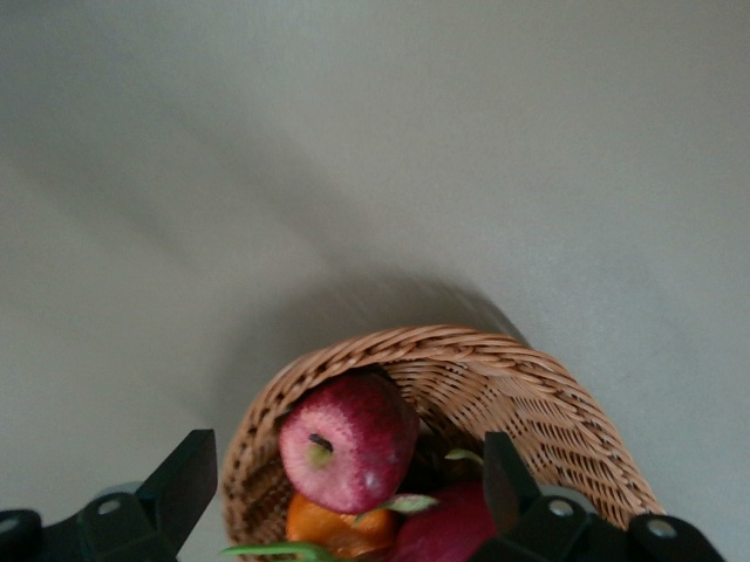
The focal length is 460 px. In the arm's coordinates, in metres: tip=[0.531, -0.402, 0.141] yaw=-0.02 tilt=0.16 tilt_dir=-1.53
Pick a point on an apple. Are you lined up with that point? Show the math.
Apple: pixel (347, 439)
Spot straight below the gripper: (357, 365)
Gap right in the image ≈ -0.005 m
Gap up in the image ≈ -0.030 m
Image right, in the arm's axes = (cos(yaw), sin(yaw)) = (cos(-0.02), sin(-0.02)) = (1.000, -0.020)
Image up, in the arm's axes = (-sin(yaw), cos(yaw)) = (0.020, 1.000)
Move = gap right · image right + gap up · image up = -0.005 · (1.000, -0.020) + (-0.030) · (0.020, 1.000) = (-0.006, -0.030) m
Target = tip + move = (0.531, -0.402) + (-0.006, -0.030) = (0.525, -0.432) m
Length of the move = √((-0.006)² + (-0.030)²) = 0.031 m
Lined up (within 0.02 m)? 0.031 ≥ 0.02, so no
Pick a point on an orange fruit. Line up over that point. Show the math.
Orange fruit: pixel (334, 532)
Spot straight below the gripper: (357, 365)
Gap right in the image ≈ -0.018 m
Gap up in the image ≈ -0.104 m
Image right, in the arm's axes = (cos(yaw), sin(yaw)) = (cos(-0.02), sin(-0.02)) = (1.000, -0.020)
Image up, in the arm's axes = (-sin(yaw), cos(yaw)) = (0.020, 1.000)
Move = gap right · image right + gap up · image up = -0.018 · (1.000, -0.020) + (-0.104) · (0.020, 1.000) = (-0.020, -0.104) m
Target = tip + move = (0.531, -0.402) + (-0.020, -0.104) = (0.511, -0.506) m
Length of the move = √((-0.020)² + (-0.104)²) = 0.106 m
Lined up to begin with (within 0.02 m)? 0.106 ≥ 0.02, so no
